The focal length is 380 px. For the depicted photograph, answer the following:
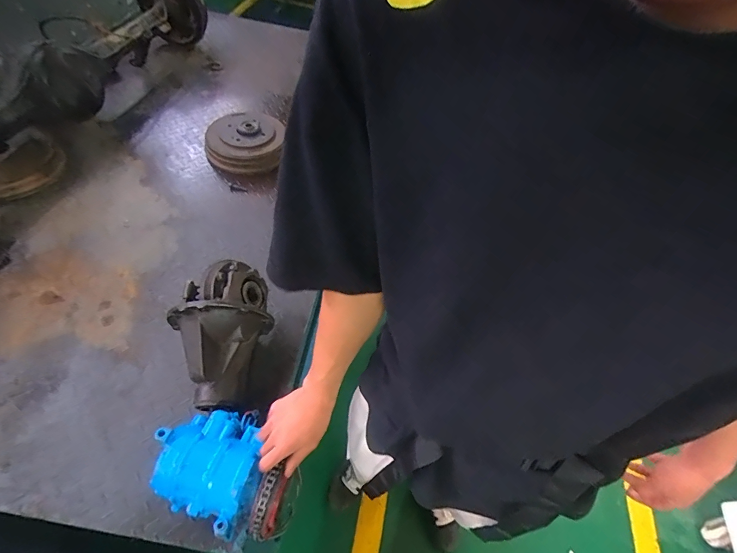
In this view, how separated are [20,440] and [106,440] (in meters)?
0.148

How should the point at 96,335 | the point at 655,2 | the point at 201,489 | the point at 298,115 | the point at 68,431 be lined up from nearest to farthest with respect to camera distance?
the point at 655,2
the point at 298,115
the point at 201,489
the point at 68,431
the point at 96,335

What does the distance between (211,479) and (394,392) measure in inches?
13.73

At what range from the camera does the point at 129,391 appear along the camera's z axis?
29.89 inches

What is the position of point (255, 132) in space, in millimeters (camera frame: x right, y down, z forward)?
(-382, -487, 1270)

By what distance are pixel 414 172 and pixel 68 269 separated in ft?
3.349

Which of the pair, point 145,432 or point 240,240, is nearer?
point 145,432

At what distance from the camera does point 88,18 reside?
151.2cm

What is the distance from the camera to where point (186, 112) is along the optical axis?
148.0 cm

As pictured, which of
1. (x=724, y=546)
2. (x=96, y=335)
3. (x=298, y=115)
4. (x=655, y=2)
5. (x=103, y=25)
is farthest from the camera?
(x=103, y=25)

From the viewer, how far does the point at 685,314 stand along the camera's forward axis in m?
0.234

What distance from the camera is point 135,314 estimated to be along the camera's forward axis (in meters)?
0.866

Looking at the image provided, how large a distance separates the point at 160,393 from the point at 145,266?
357 millimetres

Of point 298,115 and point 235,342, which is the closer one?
point 298,115

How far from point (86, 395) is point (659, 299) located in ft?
3.058

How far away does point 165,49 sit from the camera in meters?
1.670

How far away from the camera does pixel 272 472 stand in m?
0.572

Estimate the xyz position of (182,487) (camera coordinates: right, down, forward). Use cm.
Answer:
(-28.3, 32.1, 57.1)

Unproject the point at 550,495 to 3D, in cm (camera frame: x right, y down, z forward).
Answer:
(20.5, 24.7, 42.3)

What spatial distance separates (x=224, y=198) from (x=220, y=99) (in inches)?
25.99

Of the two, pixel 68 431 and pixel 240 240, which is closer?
pixel 68 431

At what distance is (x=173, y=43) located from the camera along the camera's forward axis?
5.582 ft

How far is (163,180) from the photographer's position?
1151 mm
